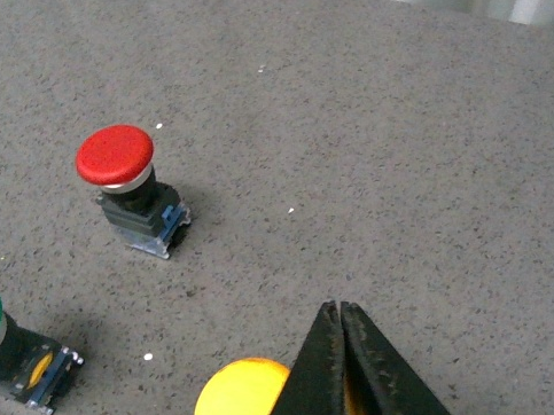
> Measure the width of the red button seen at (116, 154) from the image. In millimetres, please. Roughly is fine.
37 mm
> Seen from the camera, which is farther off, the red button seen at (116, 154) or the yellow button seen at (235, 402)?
the red button
